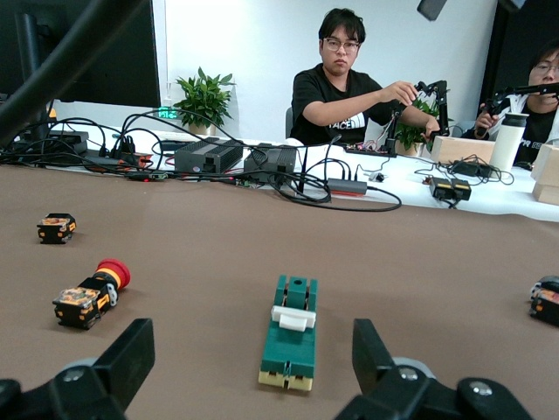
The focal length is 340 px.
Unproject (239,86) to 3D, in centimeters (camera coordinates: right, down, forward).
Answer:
(-47.3, -143.1, 378.6)

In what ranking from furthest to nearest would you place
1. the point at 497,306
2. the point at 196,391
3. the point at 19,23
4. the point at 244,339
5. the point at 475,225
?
the point at 19,23 > the point at 475,225 > the point at 497,306 > the point at 244,339 > the point at 196,391

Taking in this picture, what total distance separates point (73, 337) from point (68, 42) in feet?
1.009

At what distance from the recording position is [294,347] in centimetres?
28.4

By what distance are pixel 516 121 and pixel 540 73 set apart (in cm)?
86.2

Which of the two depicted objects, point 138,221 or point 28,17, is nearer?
point 138,221

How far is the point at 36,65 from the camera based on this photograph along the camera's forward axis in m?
0.802

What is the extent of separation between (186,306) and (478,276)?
405 mm

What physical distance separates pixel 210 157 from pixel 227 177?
0.285 feet

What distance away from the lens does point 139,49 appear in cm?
82.5

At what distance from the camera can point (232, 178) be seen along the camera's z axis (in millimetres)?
801

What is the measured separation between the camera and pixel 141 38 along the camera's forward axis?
2.668 ft

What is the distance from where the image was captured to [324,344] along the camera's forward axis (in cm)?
33.3

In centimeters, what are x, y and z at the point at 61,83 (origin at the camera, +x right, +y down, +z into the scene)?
(-6.4, -3.8, 9.7)

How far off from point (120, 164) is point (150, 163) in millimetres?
95

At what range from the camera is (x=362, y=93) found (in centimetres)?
161.8

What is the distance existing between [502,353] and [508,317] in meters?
0.077

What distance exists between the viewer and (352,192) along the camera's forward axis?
81.2cm

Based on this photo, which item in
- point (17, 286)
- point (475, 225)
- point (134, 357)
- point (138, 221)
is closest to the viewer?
point (134, 357)

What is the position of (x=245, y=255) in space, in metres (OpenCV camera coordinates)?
(-0.052, 0.060, 0.486)

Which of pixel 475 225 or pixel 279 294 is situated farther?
pixel 475 225

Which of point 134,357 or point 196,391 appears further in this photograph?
point 196,391

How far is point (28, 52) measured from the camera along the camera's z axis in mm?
786
